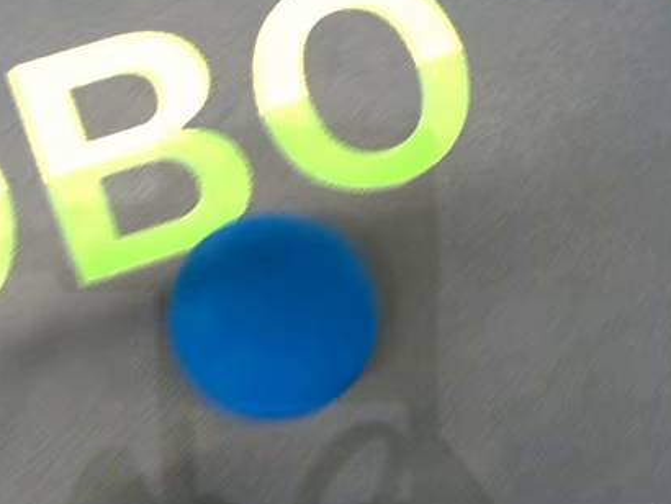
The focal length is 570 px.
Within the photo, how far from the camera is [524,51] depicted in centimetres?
12.9

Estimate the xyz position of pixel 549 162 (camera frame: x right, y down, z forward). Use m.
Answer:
(0.048, -0.020, 0.128)

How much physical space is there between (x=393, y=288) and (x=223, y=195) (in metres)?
0.040

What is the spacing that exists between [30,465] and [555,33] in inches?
5.57

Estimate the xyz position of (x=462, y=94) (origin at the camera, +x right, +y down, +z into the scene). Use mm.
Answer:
(27, -34, 125)

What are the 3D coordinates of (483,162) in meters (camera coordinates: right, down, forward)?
(0.032, -0.020, 0.126)

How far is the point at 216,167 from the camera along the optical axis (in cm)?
11.5

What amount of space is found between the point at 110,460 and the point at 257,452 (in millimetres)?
28

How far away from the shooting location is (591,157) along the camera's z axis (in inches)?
5.12

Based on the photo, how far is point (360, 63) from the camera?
12.1 centimetres

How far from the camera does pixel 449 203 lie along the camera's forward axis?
12.4cm

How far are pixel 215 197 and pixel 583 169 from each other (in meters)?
0.082

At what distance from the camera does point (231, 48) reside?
0.385 feet

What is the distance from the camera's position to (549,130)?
0.422 ft

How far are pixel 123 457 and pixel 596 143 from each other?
121mm

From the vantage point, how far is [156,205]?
11.3cm

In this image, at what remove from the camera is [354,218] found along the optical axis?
0.391 ft
